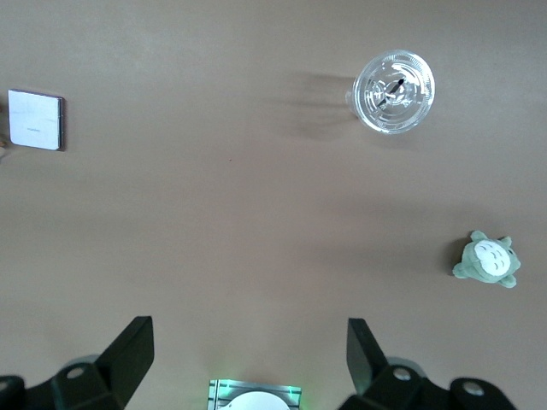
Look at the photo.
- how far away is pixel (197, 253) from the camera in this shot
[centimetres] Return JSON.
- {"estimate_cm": 61.2}
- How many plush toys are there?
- One
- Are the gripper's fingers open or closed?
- Open
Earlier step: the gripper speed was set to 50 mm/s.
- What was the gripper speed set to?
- 50 mm/s
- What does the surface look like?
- Plain, smooth and beige-grey
